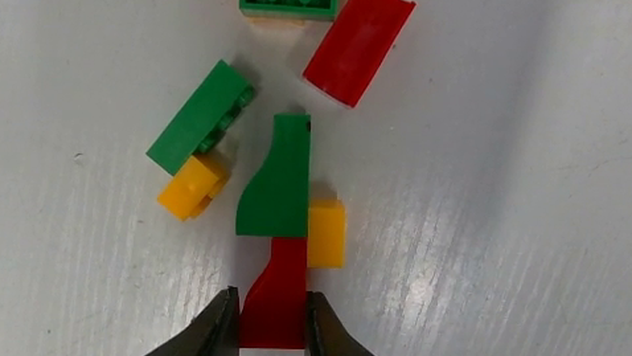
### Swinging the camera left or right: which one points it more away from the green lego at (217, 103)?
right

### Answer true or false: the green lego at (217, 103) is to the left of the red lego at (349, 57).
true

